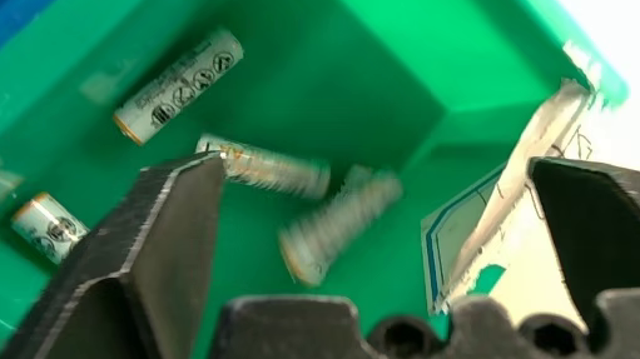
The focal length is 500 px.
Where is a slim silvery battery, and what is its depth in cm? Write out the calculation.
Location: (184, 80)
Edges: (124, 131), (234, 39)
Apparent size = √((234 - 124)² + (131 - 39)²) = 143 px
Real size ≈ 5.6 cm
Depth = focal length · real size / apparent size = 500 · 5.6 / 143 = 19.6 cm
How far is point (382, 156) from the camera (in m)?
0.228
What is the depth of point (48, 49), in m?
0.103
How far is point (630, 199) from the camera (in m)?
0.070
